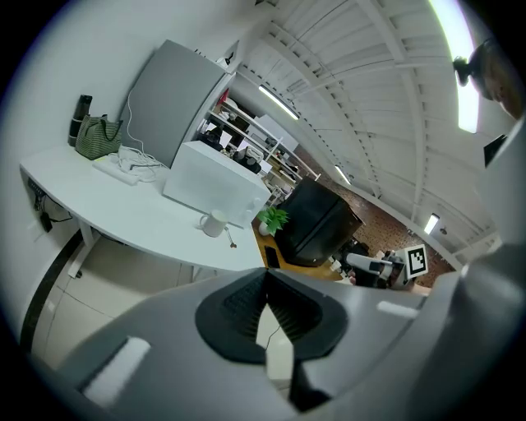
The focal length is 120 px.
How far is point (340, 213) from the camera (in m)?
0.60
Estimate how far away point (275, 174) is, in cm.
359.0
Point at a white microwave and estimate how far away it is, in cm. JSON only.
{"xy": [205, 180], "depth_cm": 48.6}
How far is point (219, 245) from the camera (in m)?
0.48
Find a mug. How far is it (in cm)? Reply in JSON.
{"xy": [212, 227], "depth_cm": 46.4}
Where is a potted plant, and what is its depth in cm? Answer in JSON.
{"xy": [271, 225], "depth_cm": 69.8}
